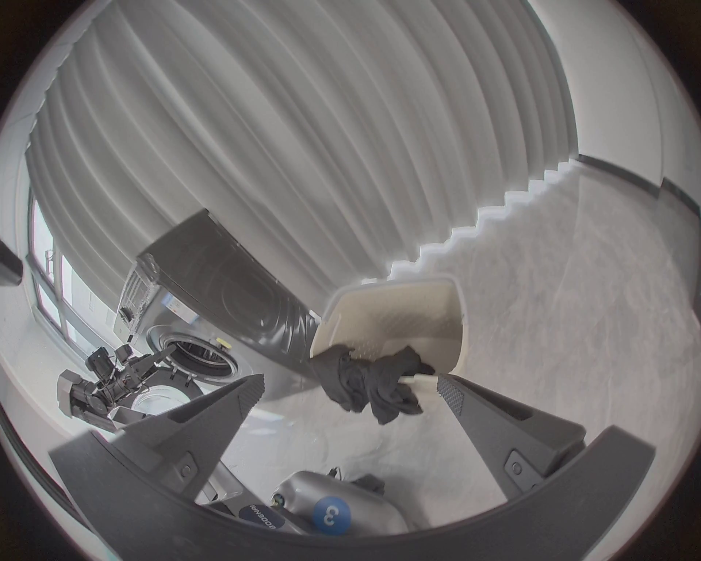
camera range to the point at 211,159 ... 58 centimeters.
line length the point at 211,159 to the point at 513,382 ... 135 centimeters.
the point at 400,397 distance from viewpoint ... 36 centimeters.
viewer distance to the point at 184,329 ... 48 centimeters.
